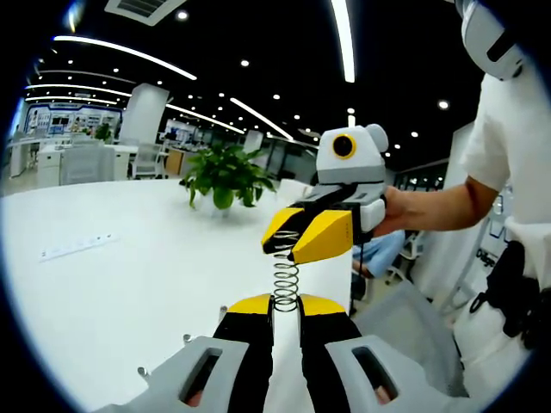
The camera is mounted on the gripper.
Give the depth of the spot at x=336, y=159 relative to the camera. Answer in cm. 19
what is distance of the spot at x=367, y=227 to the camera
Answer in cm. 13
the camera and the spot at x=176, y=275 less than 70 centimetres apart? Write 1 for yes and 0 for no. 1
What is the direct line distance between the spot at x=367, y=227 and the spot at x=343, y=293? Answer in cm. 40
